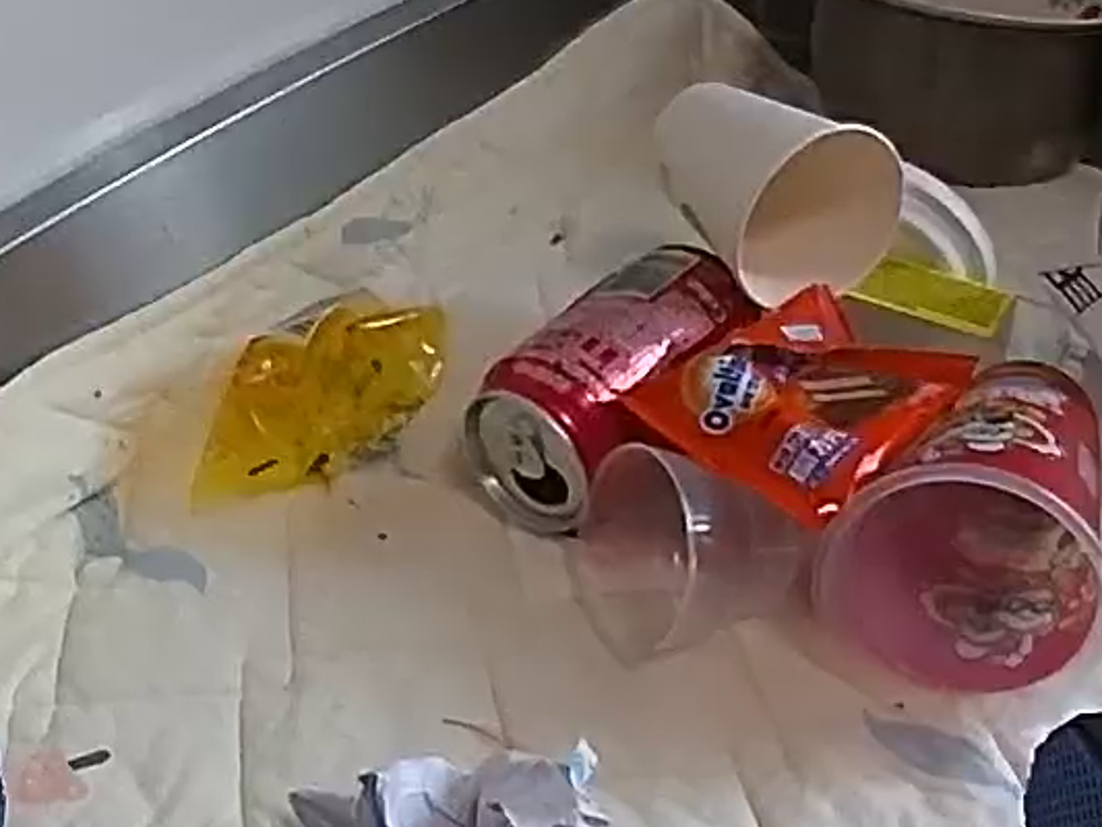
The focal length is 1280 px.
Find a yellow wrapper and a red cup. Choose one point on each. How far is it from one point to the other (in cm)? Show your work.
Yellow wrapper: at (319, 397), depth ≈ 45.8 cm
Red cup: at (981, 563), depth ≈ 41.7 cm
Offset in the image plane ≈ 23.8 cm
Depth offset = 45.8 - 41.7 = 4.1 cm
Distance = sqrt(offset in the image plane^2 + depth offset^2) = sqrt(23.8^2 + 4.1^2) = 24.2 cm
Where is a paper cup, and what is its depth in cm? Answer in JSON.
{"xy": [784, 191], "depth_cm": 44.4}
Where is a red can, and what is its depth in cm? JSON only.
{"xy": [598, 377], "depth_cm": 41.7}
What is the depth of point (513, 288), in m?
0.585
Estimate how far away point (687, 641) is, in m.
0.401
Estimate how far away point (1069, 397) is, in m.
0.398
